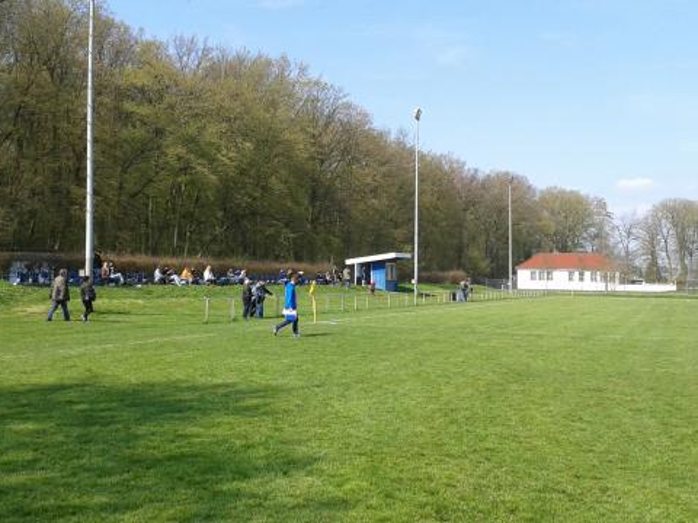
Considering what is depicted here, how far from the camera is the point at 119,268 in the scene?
46.4 m

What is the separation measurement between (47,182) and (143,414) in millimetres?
43666

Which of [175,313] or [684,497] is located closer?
[684,497]

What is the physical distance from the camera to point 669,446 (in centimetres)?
865

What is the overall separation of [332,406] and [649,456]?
405 centimetres

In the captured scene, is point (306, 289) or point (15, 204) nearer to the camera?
point (15, 204)

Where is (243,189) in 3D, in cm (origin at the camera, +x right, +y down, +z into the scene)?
(-878, -599, 6335)

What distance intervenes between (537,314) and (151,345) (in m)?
23.7

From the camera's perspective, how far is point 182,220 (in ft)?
206

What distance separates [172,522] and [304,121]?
2599 inches

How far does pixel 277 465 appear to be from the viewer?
23.6 ft

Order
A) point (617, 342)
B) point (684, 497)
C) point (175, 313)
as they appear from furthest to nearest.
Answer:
point (175, 313) → point (617, 342) → point (684, 497)

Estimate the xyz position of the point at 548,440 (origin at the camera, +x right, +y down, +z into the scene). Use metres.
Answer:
(2.26, 2.03, 8.74)

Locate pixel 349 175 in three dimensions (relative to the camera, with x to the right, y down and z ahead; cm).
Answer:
(6, -885, 7824)

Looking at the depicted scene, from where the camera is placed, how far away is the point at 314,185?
75.6 metres

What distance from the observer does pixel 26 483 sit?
632 centimetres

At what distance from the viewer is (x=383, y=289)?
6042cm

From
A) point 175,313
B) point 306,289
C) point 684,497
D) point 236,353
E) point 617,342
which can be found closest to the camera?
point 684,497

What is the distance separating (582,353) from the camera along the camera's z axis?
18.5 metres

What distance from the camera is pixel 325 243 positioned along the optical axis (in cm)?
7840

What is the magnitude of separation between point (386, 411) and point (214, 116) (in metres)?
50.7

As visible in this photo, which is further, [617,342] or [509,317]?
[509,317]

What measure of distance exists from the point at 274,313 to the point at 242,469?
26348 mm
